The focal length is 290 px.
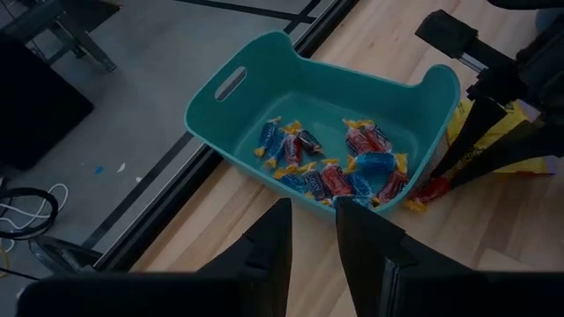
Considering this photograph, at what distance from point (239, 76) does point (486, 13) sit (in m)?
0.304

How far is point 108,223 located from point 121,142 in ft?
1.757

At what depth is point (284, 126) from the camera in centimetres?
30.6

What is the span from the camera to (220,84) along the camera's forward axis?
28.2cm

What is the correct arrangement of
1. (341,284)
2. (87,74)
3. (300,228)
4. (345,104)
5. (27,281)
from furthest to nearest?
1. (87,74)
2. (27,281)
3. (345,104)
4. (300,228)
5. (341,284)

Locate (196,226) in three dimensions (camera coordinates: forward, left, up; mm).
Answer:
(283, 86, -65)

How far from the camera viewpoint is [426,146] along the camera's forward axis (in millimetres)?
239

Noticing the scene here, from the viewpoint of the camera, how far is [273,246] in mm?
67

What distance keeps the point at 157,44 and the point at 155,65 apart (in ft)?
0.925

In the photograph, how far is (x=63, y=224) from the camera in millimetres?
1465

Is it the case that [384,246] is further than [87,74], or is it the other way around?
[87,74]

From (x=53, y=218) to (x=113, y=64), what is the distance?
1.292 m

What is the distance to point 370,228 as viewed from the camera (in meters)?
0.077

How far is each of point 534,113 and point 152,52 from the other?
2432 millimetres

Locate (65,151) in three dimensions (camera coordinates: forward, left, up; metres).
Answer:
(1.794, 1.387, 0.064)

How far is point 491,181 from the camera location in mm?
232

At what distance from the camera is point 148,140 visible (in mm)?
1647

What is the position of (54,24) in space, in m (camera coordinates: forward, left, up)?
(2.044, 1.664, 0.992)

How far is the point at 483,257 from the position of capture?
0.673 feet

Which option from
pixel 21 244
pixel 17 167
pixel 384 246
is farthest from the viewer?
pixel 17 167

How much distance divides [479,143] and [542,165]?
0.046 meters

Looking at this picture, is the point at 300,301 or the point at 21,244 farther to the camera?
the point at 21,244

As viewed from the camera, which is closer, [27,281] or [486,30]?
[486,30]
